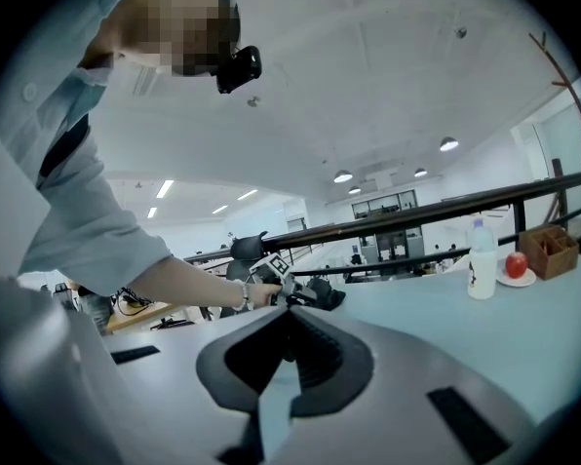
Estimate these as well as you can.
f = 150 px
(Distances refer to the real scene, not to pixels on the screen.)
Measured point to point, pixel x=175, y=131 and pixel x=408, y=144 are 6.5 m apart.
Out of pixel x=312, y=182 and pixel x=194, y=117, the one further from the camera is pixel x=312, y=182.
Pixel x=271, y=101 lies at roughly 2.3 m from the camera.
